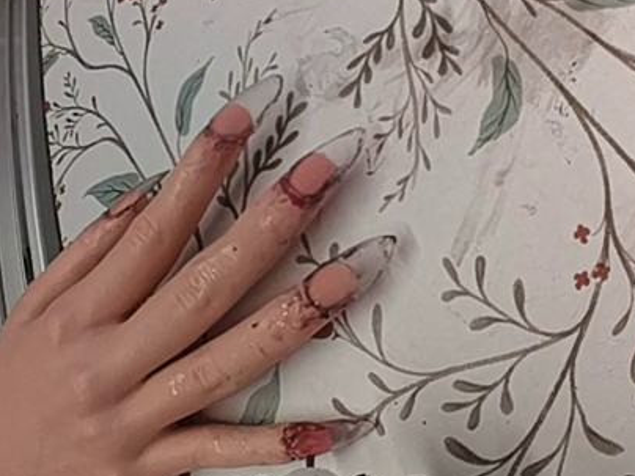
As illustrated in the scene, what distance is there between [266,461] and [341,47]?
11.8cm

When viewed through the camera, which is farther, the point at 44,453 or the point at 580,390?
the point at 44,453

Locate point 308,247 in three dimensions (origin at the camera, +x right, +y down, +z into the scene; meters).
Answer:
(-0.002, 0.003, 0.147)

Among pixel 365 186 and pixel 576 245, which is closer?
pixel 576 245

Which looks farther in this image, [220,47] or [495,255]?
[220,47]

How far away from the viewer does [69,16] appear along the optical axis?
227 mm

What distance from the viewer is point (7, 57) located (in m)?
0.256

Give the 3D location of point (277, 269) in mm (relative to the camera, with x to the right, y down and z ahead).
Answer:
(-11, 9, 151)

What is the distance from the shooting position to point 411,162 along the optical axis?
0.444 ft

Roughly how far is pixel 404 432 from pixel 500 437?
0.024 m

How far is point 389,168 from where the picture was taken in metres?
0.138

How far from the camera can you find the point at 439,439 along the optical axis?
123 mm

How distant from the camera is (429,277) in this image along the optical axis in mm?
129

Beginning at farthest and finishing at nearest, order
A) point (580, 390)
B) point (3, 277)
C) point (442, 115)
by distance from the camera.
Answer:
1. point (3, 277)
2. point (442, 115)
3. point (580, 390)

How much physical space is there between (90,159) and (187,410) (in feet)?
0.372

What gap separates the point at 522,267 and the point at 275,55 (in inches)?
3.85

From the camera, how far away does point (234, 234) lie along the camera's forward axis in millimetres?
136

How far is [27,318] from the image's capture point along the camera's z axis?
16.6 centimetres

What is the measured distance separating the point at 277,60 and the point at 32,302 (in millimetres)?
118

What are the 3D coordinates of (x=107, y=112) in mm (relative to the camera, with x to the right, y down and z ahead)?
(-84, -50, 199)

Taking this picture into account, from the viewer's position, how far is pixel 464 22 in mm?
132

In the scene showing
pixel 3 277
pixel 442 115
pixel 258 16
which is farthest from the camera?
pixel 3 277

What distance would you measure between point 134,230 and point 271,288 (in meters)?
0.043
